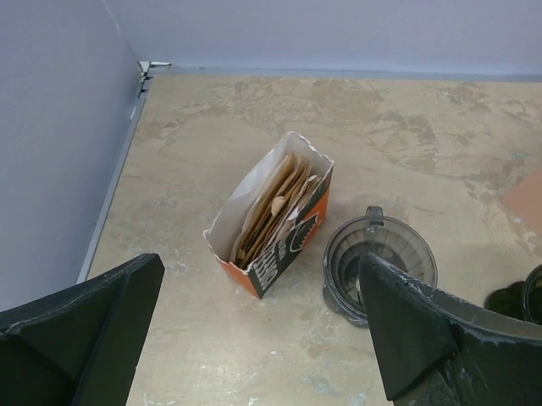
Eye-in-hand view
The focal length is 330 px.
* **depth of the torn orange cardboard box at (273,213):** 31.4 centimetres.
